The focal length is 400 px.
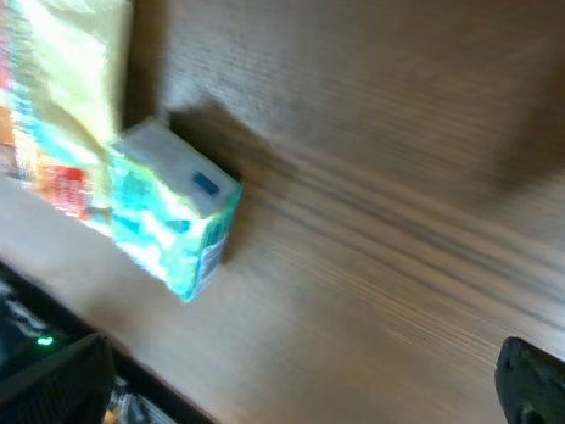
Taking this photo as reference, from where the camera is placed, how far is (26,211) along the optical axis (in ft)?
1.237

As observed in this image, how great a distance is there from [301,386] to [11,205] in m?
0.337

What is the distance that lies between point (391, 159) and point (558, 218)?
0.047 metres

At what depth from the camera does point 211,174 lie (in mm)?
162

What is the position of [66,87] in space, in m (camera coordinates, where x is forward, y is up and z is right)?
(0.156, 0.048, -0.083)

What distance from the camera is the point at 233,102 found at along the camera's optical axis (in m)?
0.146

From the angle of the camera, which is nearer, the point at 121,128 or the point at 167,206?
the point at 167,206

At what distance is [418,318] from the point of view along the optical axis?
149mm

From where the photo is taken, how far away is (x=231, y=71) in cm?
13.8

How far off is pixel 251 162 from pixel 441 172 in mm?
74

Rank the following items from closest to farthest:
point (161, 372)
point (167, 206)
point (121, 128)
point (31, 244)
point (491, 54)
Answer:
point (491, 54) → point (167, 206) → point (121, 128) → point (161, 372) → point (31, 244)

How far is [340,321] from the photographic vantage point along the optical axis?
179mm

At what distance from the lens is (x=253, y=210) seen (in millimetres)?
173

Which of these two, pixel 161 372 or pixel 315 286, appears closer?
pixel 315 286

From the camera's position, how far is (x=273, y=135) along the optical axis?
0.143 meters

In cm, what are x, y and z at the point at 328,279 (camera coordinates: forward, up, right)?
(16.8, -2.9, 2.0)

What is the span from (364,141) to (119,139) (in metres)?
0.098

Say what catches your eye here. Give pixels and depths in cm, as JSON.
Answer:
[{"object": "bag", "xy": [51, 104], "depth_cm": 16.0}, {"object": "teal pack", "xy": [177, 226], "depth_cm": 16.4}]
